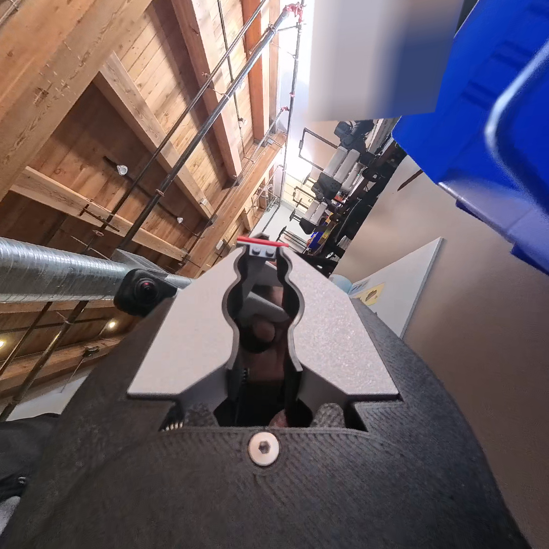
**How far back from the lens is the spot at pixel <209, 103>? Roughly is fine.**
approx. 3.9 meters

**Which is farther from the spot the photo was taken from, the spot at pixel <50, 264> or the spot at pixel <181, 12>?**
the spot at pixel <181, 12>

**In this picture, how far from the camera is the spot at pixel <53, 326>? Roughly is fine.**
approx. 3.7 meters

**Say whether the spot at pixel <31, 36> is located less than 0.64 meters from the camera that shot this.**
nope

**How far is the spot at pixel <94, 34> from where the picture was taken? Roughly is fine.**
approx. 1.6 meters

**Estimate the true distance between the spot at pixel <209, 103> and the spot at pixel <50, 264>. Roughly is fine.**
approx. 3.3 meters

